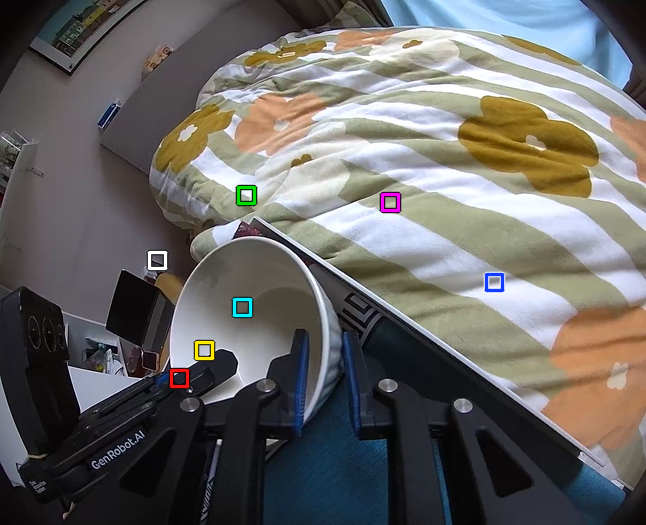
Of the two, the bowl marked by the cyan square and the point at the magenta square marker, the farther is the point at the magenta square marker.
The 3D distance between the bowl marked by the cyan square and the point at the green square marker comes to 0.411 meters.
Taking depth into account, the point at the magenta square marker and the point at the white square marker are 1.156 meters apart.
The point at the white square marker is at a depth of 1.034 meters.
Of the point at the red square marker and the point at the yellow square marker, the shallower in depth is the point at the red square marker.
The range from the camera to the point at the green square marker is 0.503 meters.
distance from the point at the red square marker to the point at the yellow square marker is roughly 0.028 meters
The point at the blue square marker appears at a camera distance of 0.244 meters.
